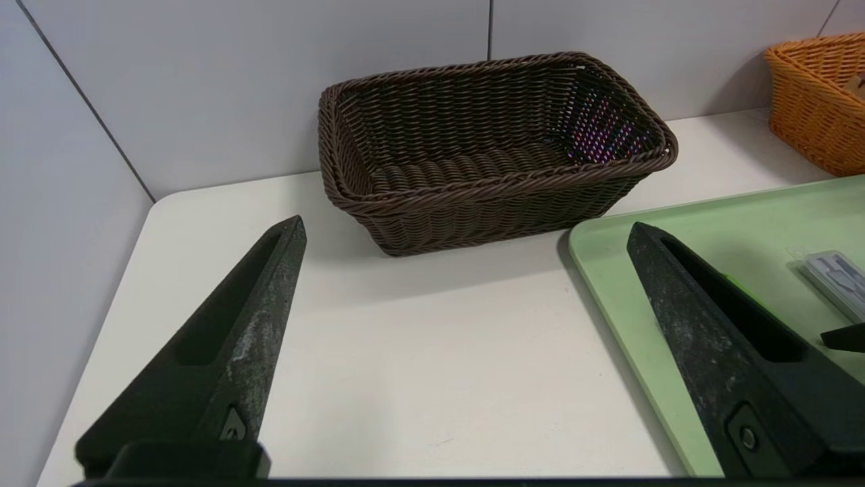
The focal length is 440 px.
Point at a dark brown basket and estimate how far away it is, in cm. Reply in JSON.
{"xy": [488, 151], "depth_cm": 51.5}
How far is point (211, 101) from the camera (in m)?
0.443
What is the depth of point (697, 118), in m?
0.566
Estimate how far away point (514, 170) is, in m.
0.487
